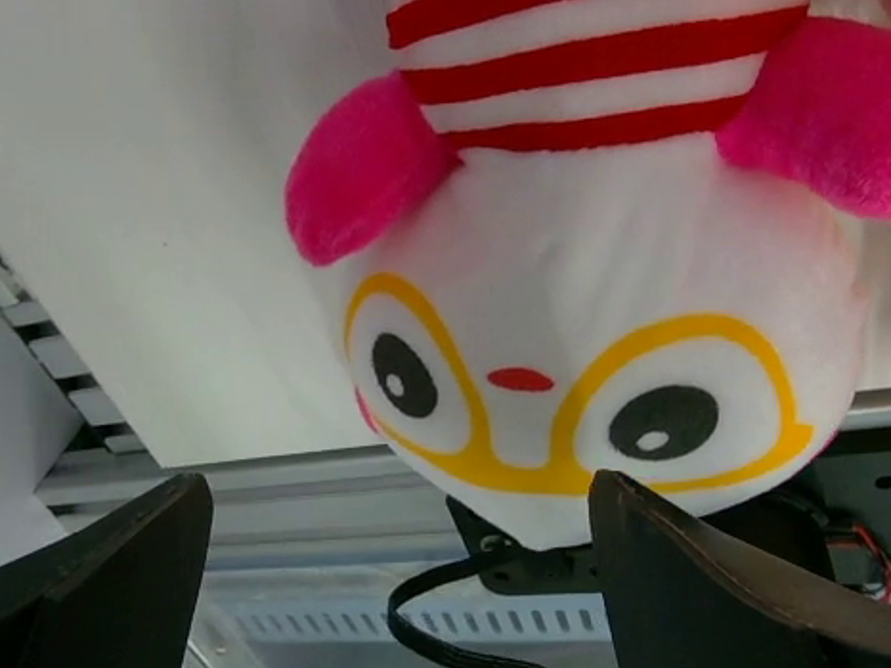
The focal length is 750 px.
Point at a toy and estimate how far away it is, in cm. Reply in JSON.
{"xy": [566, 222], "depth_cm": 13.5}
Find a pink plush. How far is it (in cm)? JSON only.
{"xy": [826, 121], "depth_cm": 12.4}
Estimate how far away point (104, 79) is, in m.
0.215
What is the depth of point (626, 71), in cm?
12.3
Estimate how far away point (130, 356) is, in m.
0.290
